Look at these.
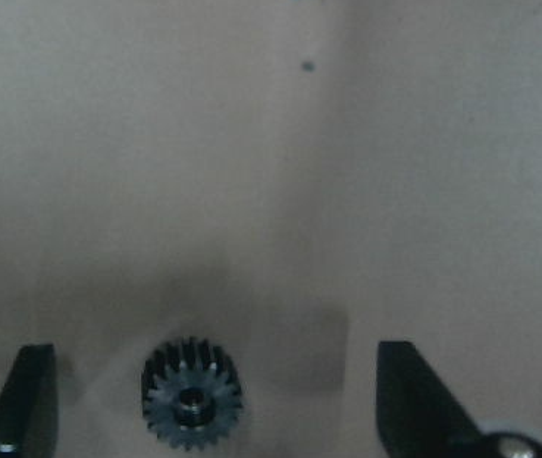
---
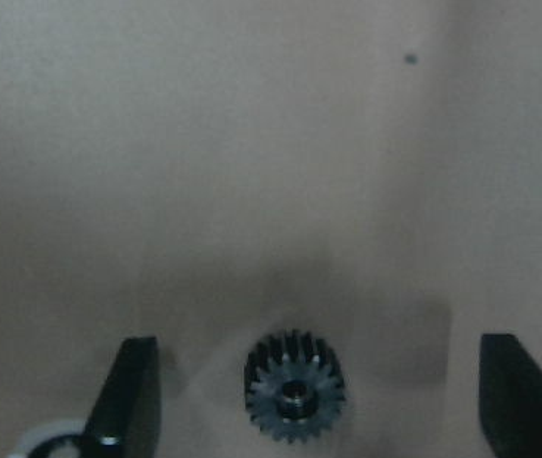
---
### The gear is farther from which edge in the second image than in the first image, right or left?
left

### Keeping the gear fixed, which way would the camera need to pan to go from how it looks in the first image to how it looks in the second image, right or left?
left

